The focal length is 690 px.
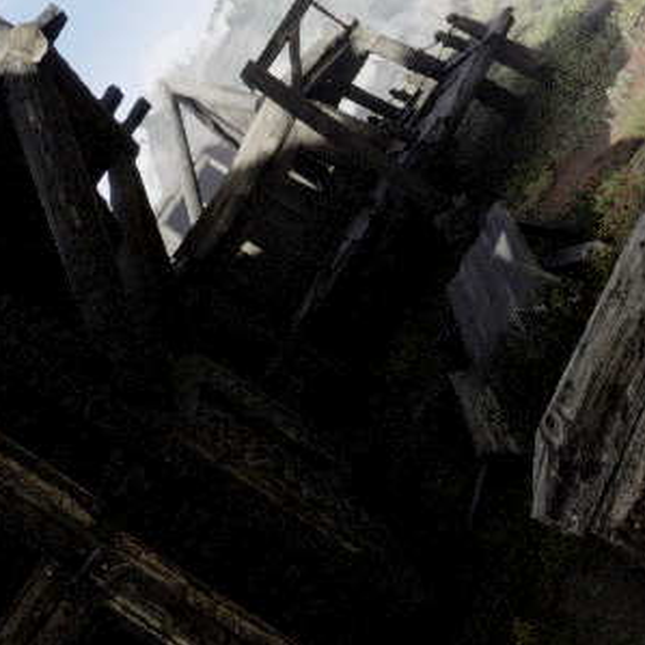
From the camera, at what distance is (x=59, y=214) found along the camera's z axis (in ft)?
18.5

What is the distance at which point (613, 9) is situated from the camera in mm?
12881

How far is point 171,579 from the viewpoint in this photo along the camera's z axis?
12.0ft

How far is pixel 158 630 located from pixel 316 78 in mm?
16010

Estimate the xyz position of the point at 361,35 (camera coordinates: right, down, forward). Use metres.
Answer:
(0.72, -6.47, 16.45)

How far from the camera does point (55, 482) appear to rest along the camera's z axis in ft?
11.9

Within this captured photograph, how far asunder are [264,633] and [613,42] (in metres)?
12.1

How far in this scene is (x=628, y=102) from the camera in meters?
10.2

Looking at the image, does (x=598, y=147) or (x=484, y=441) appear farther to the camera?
(x=598, y=147)

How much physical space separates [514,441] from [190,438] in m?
2.87

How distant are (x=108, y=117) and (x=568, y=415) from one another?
6706 millimetres

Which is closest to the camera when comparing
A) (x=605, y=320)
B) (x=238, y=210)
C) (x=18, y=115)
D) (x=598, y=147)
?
(x=605, y=320)

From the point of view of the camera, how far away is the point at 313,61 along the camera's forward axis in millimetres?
16184

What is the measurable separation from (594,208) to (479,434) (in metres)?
3.52

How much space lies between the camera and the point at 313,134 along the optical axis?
640 inches

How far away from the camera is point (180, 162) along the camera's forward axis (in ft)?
62.3

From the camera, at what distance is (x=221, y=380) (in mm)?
10015

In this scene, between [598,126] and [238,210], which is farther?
[238,210]

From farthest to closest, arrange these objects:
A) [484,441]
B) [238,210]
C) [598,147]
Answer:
1. [238,210]
2. [598,147]
3. [484,441]

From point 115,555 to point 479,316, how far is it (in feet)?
19.5

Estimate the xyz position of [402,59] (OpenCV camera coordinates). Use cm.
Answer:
(162, -587, 1642)

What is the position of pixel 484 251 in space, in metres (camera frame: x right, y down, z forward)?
(1.83, -0.82, 8.78)

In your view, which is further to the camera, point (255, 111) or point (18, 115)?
point (255, 111)
